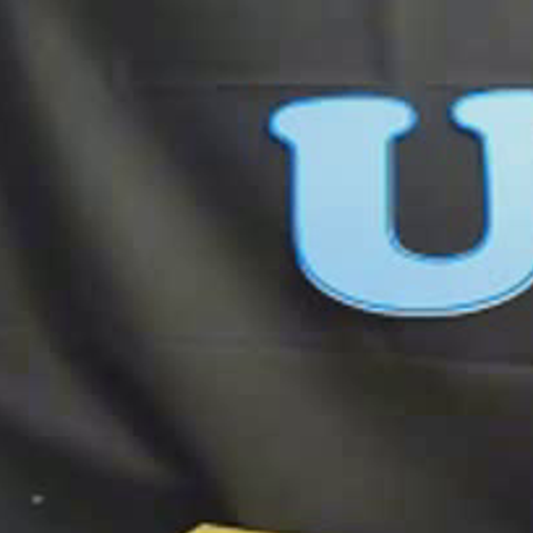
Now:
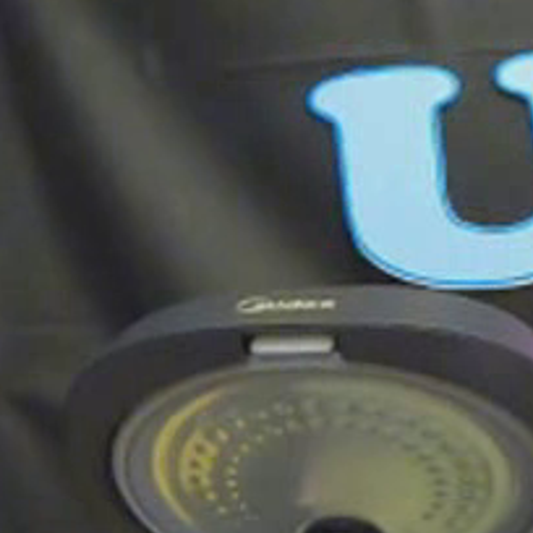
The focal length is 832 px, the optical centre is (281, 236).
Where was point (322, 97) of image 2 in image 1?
[283, 121]
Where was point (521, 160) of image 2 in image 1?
[468, 194]
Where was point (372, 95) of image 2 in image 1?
[331, 121]
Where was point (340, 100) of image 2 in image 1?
[300, 124]
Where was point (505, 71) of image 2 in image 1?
[462, 108]
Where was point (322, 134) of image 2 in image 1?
[278, 156]
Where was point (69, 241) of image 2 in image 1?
[20, 240]
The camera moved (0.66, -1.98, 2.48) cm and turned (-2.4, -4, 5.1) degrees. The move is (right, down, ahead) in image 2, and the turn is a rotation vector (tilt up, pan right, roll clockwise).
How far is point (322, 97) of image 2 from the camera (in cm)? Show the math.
Same point in image 1: (283, 121)
Lens distortion: too large to triangulate
Depth ≈ 93.1 cm
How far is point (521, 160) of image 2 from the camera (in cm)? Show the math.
Same point in image 1: (468, 194)
Lens distortion: too large to triangulate
Depth ≈ 85.0 cm
